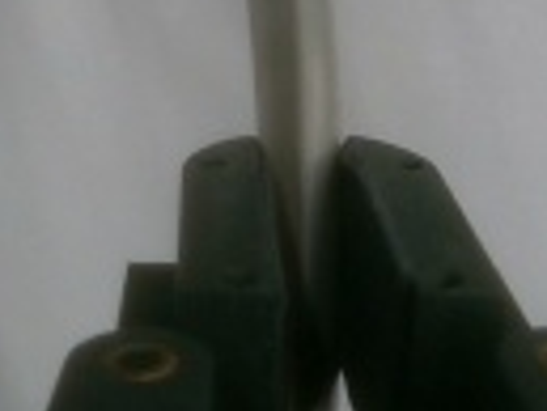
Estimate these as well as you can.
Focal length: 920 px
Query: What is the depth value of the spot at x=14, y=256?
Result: Roughly 0.182 metres.
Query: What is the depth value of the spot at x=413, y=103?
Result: Roughly 0.226 metres.
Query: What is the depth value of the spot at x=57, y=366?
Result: Roughly 0.183 metres.
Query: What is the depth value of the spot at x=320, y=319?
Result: Roughly 0.099 metres.
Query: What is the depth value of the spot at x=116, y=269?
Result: Roughly 0.190 metres.
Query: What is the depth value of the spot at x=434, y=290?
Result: Roughly 0.078 metres.
